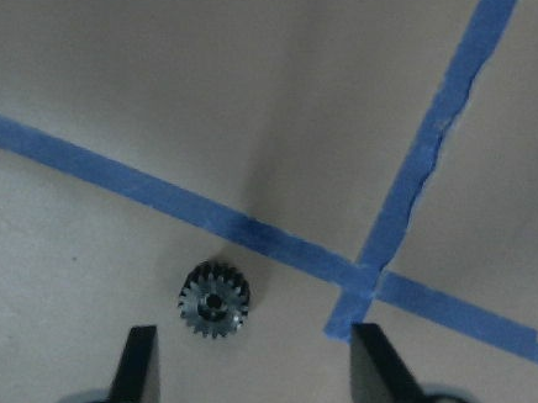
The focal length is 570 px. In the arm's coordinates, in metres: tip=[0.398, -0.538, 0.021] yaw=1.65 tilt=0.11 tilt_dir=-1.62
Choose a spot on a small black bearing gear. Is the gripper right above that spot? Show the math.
Small black bearing gear: pixel (211, 301)
Where the gripper would land: (256, 319)
Error right in the picture ≈ -0.013 m
Error up in the picture ≈ 0.008 m
Picture right, in the arm's axes = (cos(yaw), sin(yaw)) = (cos(1.65), sin(1.65)) = (-0.079, 0.997)
Picture up, in the arm's axes = (-sin(yaw), cos(yaw)) = (-0.997, -0.079)
Move = error right × picture right + error up × picture up = -0.013 × (-0.079, 0.997) + 0.008 × (-0.997, -0.079) = (-0.007, -0.014) m
New position = tip + move = (0.398, -0.538) + (-0.007, -0.014) = (0.391, -0.552) m
Length of the move = √((-0.007)² + (-0.014)²) = 0.016 m
Lined up (within 0.02 m)? 0.016 < 0.02, so yes
